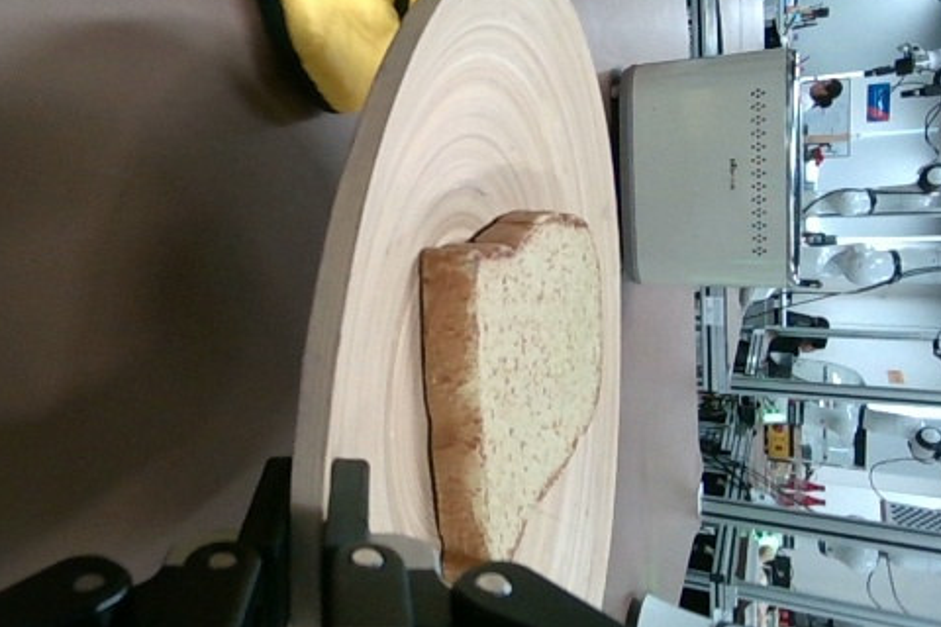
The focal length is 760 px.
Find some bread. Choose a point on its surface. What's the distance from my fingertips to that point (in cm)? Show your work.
Where the fingertips would meet: pixel (313, 532), depth: about 16.4 cm
Bread: pixel (508, 300), depth: about 25.5 cm
Forward = object depth - fingertip depth = 25.5 - 16.4 = 9.1 cm
Right of the fingertips: about 6.0 cm
Down from the fingertips: about -4.4 cm
Distance = sqrt(forward^2 + right^2 + down^2) = sqrt(9.1^2 + 6.0^2 + (-4.4)^2) = 11.8 cm
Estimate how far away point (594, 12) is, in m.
0.770
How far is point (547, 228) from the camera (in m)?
0.286
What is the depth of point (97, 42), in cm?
22.8
